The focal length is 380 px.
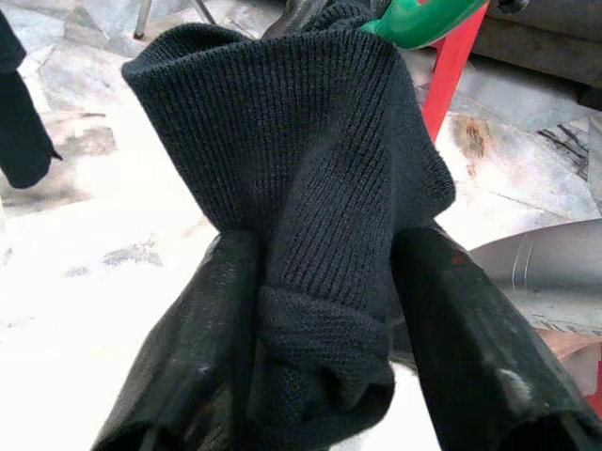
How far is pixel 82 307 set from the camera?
838mm

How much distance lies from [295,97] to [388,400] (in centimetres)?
7.2

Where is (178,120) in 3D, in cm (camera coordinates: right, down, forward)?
(-2.9, -2.4, 8.7)

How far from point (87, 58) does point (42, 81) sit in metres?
0.15

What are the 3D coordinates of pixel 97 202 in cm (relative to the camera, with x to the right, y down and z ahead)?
(-52.9, -5.4, 95.5)

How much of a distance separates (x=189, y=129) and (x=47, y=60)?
141.6 centimetres

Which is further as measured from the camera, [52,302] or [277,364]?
[52,302]

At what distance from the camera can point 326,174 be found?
0.08 meters

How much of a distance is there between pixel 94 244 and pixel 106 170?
0.705 feet

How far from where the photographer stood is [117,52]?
1.20 m

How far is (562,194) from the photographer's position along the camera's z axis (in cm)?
108.3

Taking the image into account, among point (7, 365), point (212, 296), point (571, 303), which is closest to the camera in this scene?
point (212, 296)

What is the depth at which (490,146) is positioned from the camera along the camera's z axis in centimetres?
115.1

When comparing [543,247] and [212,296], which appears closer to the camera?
[212,296]

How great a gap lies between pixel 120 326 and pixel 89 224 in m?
0.28

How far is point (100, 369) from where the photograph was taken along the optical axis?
784mm

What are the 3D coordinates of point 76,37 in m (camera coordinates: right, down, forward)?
(-0.746, -0.608, 1.223)

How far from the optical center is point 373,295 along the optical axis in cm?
7.5

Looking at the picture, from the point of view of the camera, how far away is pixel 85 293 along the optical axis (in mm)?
852

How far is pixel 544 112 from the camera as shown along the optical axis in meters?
1.23

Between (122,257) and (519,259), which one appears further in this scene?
(122,257)

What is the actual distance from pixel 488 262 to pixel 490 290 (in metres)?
0.35

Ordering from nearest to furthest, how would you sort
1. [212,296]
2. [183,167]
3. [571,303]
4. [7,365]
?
[212,296] < [183,167] < [571,303] < [7,365]
